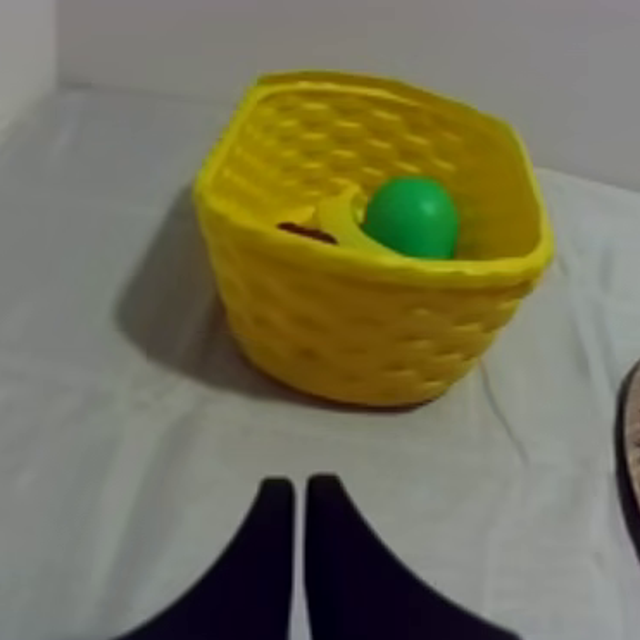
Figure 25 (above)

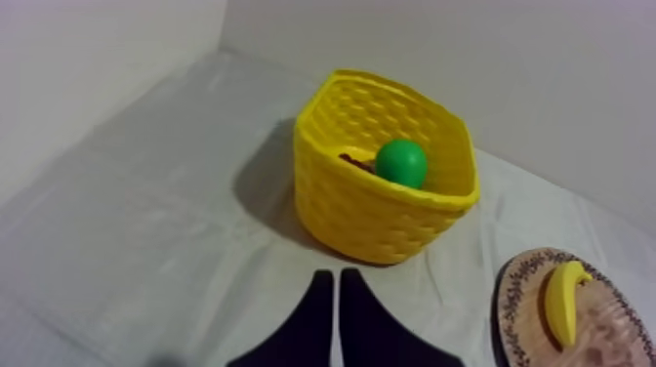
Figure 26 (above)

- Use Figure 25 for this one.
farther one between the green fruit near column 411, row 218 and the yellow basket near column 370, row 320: green fruit
